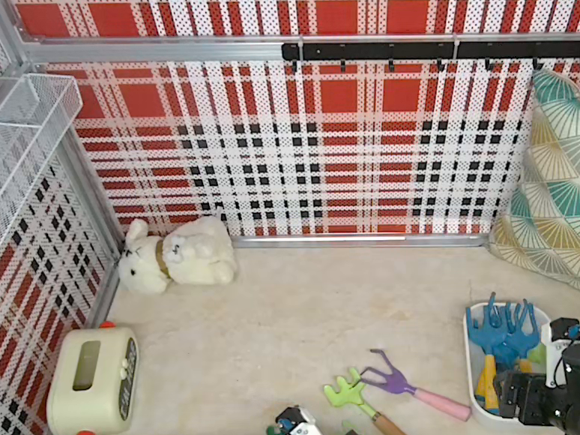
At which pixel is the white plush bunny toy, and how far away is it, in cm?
(201, 250), 106.7 cm
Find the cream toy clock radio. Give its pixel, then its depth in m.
(93, 379), 0.900 m
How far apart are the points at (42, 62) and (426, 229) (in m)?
0.824
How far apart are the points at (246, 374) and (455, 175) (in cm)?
60.1
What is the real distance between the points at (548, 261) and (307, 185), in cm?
52.5
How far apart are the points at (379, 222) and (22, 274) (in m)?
0.724
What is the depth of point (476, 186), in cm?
119.9
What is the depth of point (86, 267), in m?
1.176
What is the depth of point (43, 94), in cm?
95.1
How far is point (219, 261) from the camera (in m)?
1.139
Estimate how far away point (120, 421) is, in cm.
90.8
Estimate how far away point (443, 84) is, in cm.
100.5
